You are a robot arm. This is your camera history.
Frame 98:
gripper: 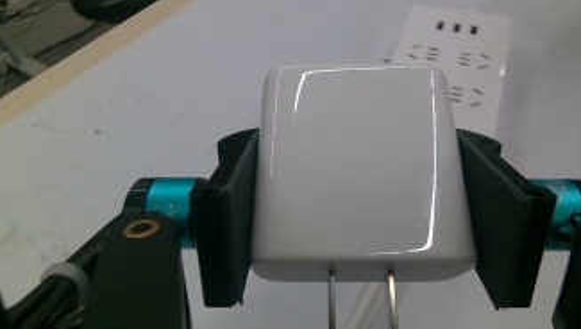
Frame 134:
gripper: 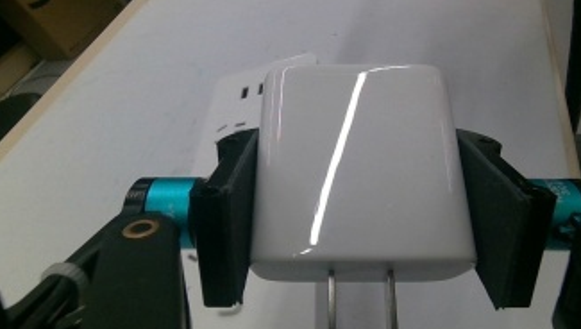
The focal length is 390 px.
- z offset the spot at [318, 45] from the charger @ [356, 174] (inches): 10
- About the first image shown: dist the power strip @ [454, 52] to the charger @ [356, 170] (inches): 10
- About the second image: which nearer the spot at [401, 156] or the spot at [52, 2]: spot at [401, 156]
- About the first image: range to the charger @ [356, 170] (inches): 4
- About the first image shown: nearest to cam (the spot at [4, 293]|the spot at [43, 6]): spot at [4, 293]
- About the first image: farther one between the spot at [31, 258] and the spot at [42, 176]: spot at [42, 176]
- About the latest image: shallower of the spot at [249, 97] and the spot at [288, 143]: spot at [288, 143]
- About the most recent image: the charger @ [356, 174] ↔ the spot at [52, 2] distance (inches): 104
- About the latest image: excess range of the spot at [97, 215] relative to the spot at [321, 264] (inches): 9
